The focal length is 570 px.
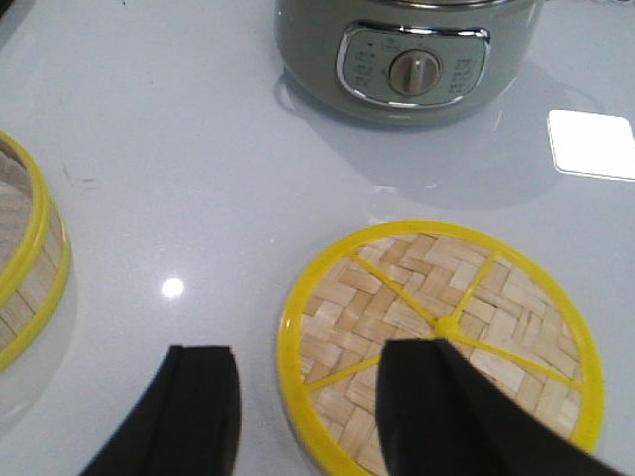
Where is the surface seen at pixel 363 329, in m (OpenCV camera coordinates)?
(0.031, 0.062, 0.392)

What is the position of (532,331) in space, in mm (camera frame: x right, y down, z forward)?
(147, 64, 403)

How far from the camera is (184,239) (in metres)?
0.46

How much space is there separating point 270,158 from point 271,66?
0.13 m

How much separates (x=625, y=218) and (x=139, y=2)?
545 mm

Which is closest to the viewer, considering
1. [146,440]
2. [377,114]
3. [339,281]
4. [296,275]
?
[146,440]

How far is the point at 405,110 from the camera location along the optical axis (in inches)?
19.72

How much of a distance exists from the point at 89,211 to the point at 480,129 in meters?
0.37

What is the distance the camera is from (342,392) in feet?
1.21

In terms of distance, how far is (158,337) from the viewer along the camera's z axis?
0.41 m

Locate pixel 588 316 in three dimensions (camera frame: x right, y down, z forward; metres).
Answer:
(0.205, 0.059, 0.448)

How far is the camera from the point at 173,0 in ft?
2.14

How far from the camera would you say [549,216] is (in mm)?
502

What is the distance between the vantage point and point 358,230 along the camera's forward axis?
458mm

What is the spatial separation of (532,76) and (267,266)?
1.190 ft

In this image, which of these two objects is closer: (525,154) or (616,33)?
(525,154)

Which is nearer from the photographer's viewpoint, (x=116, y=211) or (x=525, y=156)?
(x=116, y=211)

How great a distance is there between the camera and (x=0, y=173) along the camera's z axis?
1.457 feet

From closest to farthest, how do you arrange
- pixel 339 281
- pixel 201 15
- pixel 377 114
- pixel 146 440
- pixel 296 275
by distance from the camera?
pixel 146 440 → pixel 339 281 → pixel 296 275 → pixel 377 114 → pixel 201 15

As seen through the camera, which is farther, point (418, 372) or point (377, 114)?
point (377, 114)

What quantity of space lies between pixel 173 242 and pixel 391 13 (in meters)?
0.24

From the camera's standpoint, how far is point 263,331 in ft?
1.38

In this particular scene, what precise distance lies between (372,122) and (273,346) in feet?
0.83
